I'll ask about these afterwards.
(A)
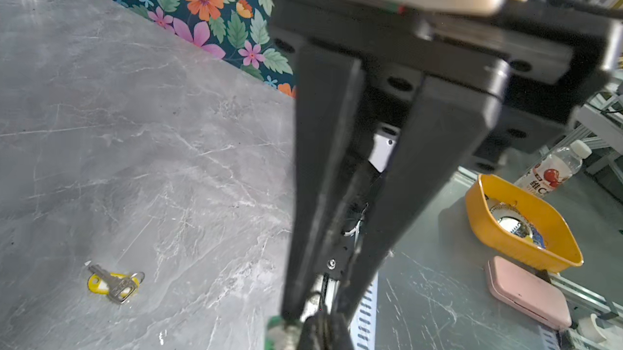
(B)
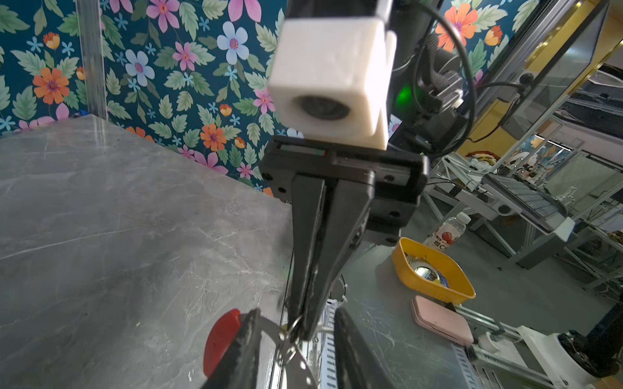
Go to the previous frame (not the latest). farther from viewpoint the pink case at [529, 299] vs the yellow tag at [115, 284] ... the pink case
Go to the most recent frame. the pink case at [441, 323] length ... 17.6 cm
